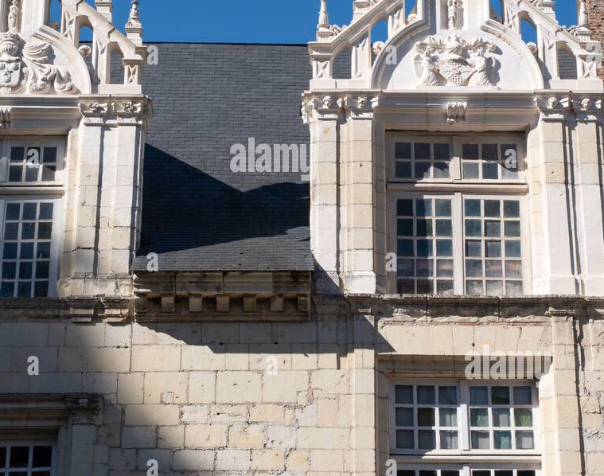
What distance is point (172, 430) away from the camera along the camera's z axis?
14469 mm

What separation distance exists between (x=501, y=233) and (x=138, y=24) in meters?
4.38

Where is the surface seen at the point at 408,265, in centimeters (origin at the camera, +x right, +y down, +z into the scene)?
(105, 27, 1557)

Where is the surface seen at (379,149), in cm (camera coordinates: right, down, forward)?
(79, -90, 1592)

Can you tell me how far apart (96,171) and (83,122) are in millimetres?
585

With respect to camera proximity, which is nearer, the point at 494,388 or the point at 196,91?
the point at 494,388

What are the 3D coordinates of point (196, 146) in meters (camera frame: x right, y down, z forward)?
(-1.16, -1.02, 17.32)

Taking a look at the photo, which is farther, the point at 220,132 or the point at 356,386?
the point at 220,132

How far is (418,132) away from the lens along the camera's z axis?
16221 millimetres

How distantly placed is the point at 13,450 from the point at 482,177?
5.39m

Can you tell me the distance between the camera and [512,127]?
1614 centimetres

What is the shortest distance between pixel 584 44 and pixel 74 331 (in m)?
5.98

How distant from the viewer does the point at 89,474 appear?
14231mm

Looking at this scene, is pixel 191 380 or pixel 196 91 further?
pixel 196 91

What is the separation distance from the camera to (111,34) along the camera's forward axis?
16.3 meters

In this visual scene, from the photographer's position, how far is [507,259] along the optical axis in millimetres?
15590

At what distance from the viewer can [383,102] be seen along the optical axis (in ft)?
52.5

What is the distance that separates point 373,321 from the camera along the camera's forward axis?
588 inches

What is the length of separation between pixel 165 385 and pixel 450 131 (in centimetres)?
403

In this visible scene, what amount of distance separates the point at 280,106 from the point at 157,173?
6.65 ft

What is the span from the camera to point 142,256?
603 inches
